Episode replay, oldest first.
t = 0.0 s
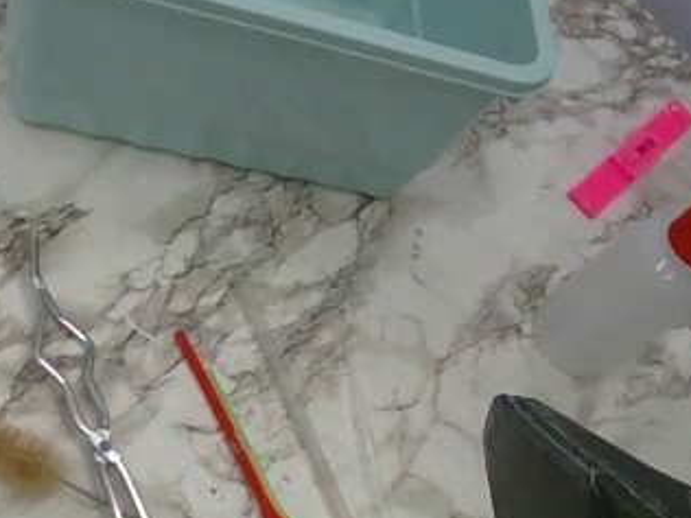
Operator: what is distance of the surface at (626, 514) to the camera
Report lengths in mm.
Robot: Close to 99 mm.
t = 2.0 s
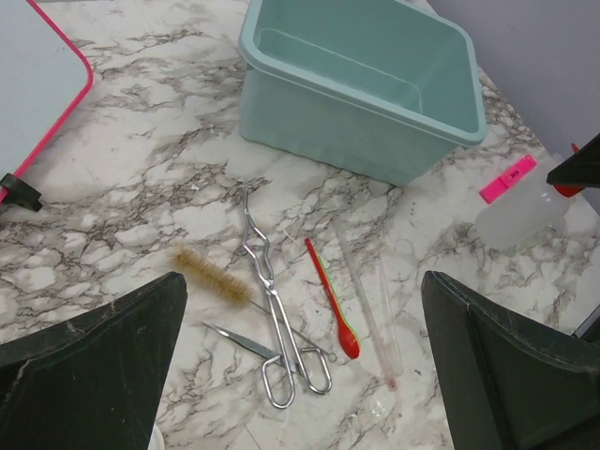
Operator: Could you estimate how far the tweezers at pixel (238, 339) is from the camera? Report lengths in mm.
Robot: 401 mm from the camera.
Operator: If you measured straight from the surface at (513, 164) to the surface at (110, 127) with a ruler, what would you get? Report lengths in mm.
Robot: About 627 mm apart.
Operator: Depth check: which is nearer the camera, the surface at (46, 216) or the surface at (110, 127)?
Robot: The surface at (46, 216) is closer to the camera.
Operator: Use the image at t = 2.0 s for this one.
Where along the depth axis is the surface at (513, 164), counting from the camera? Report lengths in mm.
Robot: I'd estimate 689 mm.
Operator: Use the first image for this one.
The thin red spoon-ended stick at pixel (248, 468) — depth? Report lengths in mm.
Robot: I'd say 471 mm.
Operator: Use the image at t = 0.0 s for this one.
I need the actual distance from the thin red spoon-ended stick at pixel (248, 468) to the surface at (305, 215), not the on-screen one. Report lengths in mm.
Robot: I'd say 171 mm.
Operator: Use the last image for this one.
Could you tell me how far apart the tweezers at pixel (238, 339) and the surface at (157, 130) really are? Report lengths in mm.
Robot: Estimated: 263 mm.
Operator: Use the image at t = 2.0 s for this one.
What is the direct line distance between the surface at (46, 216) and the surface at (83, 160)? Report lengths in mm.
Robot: I get 72 mm.
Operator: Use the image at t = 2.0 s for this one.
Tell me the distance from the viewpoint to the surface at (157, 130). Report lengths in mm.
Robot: I'd estimate 489 mm.
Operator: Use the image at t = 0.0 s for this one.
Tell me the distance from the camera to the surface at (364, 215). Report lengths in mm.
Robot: I'd estimate 596 mm.
